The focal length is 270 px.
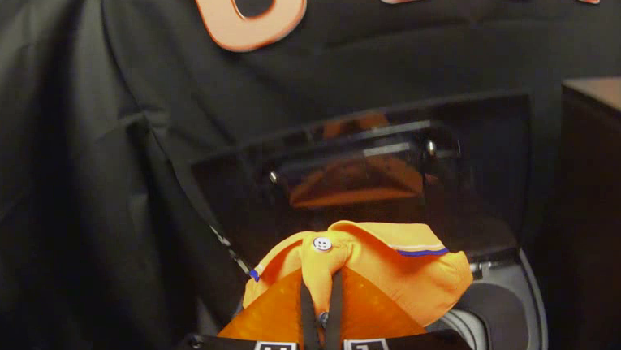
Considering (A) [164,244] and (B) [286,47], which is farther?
(A) [164,244]

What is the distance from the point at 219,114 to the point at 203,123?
66mm

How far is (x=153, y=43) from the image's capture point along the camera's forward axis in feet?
2.101

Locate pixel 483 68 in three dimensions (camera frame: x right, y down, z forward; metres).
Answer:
(0.382, -0.267, 0.453)

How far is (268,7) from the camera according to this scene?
1.658 feet

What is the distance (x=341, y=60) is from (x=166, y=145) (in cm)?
60.7

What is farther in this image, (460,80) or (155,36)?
(155,36)

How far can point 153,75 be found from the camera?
2.263ft

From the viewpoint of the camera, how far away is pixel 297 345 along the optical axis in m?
0.072

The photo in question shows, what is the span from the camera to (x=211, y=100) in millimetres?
711

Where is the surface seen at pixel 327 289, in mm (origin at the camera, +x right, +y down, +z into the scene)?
(8, 63, 117)

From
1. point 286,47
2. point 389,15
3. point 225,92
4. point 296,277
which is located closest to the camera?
point 296,277

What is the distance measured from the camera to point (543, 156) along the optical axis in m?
0.505

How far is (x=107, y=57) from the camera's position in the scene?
2.052ft

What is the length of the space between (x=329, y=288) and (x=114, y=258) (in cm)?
86.2

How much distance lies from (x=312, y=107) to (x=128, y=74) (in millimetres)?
644

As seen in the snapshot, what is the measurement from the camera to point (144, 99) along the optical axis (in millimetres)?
709

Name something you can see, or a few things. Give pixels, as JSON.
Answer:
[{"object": "orange shirt", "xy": [363, 270]}]
